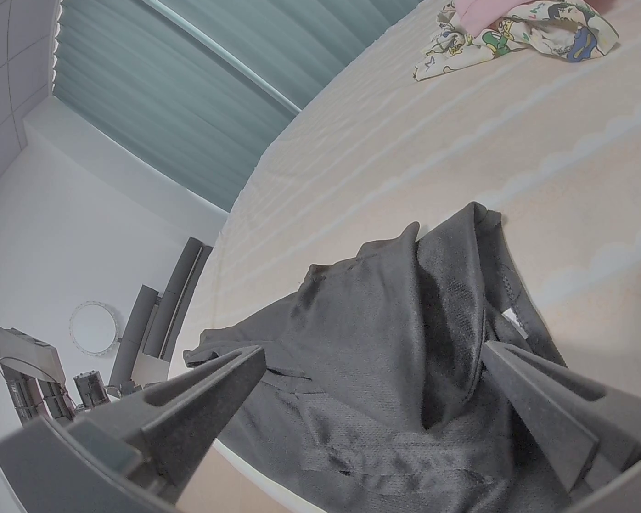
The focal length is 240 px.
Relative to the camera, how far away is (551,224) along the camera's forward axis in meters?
0.097

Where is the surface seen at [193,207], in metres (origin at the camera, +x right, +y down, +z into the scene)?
(-1.377, -0.490, 2.423)

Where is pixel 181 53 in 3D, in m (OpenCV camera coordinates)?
(-1.054, -1.352, 1.226)

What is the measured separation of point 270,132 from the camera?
5.712 feet

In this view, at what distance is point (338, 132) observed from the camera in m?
0.469

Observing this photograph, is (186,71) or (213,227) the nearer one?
(186,71)

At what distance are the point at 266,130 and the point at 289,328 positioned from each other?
1.871 meters

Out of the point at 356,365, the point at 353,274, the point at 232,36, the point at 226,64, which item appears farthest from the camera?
the point at 226,64

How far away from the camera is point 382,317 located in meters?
0.142

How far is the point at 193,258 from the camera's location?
2.314 m

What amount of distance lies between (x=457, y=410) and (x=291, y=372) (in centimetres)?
15.6

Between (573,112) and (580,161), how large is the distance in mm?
52

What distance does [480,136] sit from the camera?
0.534ft

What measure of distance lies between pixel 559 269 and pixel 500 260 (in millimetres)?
35

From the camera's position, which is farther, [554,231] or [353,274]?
[353,274]

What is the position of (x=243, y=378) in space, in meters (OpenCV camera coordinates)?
(-0.030, 0.045, 0.085)

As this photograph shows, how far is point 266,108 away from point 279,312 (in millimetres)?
1759

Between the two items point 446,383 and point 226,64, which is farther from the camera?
point 226,64

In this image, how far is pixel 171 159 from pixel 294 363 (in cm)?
254.8

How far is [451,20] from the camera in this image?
207 mm

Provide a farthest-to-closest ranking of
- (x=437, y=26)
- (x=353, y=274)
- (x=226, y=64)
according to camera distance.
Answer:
(x=226, y=64)
(x=437, y=26)
(x=353, y=274)

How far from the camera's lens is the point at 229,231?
1.001 meters

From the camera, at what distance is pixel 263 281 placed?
416mm
